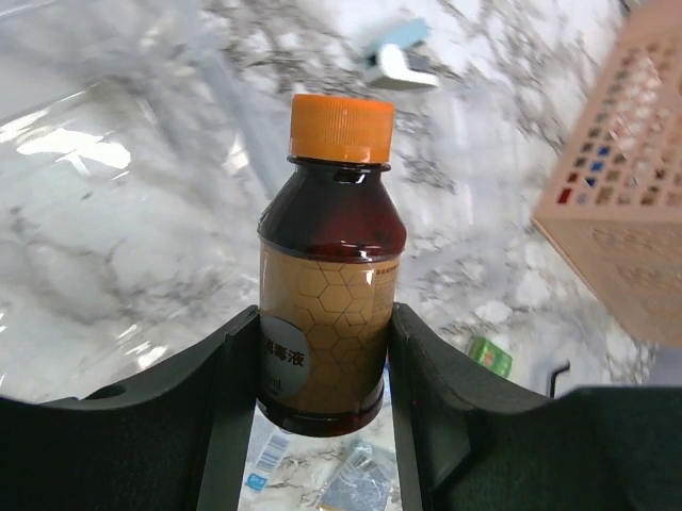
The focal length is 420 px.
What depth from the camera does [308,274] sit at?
11.0 centimetres

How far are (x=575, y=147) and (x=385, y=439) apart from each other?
381mm

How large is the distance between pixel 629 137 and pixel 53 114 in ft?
1.65

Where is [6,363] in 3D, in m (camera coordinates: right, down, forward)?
(-0.194, 0.059, 0.237)

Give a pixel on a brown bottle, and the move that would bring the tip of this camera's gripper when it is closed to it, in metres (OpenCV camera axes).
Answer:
[328,309], offset (0.003, -0.006, -0.036)

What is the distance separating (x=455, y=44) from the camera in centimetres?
37.7

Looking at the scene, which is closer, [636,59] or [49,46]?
[49,46]

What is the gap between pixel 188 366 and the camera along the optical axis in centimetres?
8.8

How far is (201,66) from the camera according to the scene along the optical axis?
0.27 metres

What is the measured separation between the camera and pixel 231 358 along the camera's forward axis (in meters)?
0.10

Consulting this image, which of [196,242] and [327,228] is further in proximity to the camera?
[196,242]

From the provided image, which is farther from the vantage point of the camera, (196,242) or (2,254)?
(196,242)

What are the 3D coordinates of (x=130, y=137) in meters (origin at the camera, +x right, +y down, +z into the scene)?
(-0.131, -0.075, 0.254)

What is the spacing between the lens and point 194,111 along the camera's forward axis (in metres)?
0.27

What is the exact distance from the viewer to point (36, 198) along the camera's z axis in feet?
0.77

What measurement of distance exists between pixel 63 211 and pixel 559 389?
57.5 centimetres

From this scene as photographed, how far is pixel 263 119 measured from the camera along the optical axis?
0.29 m

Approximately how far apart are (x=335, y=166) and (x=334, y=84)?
0.24m
